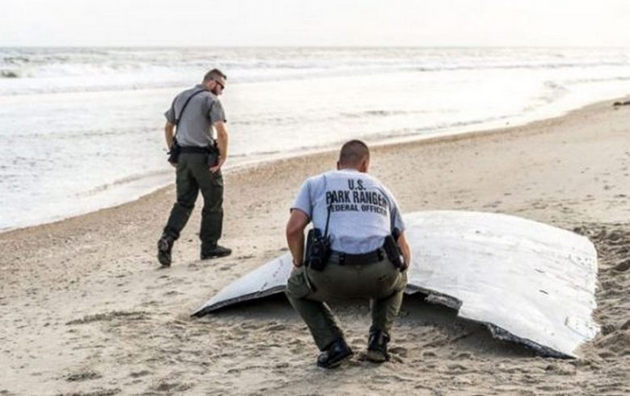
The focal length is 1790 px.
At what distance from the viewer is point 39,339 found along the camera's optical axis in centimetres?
1159

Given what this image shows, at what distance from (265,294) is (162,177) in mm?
16673

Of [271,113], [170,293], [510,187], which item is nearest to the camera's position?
[170,293]

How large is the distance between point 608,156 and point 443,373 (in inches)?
678

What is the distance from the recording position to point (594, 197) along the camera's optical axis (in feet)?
63.7

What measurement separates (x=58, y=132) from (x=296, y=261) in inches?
1219

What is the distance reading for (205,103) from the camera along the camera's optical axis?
15203 millimetres

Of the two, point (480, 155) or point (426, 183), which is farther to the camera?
point (480, 155)

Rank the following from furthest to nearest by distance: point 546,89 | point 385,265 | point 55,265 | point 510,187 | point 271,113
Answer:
point 546,89
point 271,113
point 510,187
point 55,265
point 385,265

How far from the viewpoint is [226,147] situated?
611 inches

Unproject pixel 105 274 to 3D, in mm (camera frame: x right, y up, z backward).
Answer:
(-1863, -682, -15891)

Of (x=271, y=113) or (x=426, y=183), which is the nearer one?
(x=426, y=183)

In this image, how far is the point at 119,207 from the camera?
2311 centimetres

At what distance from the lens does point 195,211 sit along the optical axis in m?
22.3

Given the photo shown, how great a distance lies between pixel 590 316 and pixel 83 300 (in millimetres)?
4696

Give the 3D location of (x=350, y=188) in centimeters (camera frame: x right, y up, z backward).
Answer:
(17, 5, -878)

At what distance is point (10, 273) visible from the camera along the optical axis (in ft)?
54.5

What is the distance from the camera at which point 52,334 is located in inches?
465

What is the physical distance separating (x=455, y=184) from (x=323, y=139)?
13715 millimetres

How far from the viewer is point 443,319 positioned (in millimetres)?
10719

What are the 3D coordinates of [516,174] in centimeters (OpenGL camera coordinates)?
(283, 33, -2512)

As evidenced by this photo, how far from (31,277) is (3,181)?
10447mm

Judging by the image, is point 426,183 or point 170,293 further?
point 426,183
